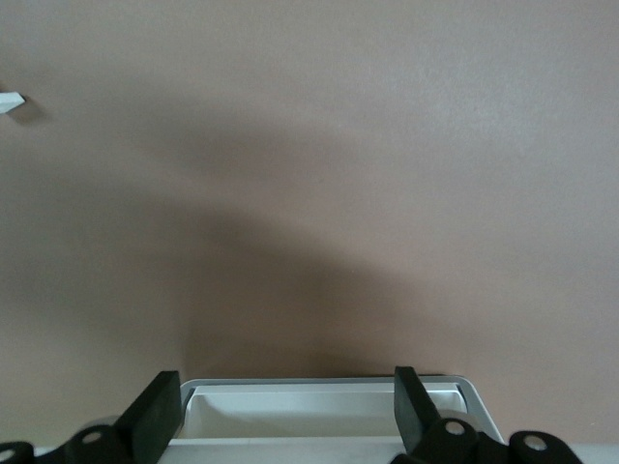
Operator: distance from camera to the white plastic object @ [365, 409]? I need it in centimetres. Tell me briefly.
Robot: About 35.1 centimetres from the camera.
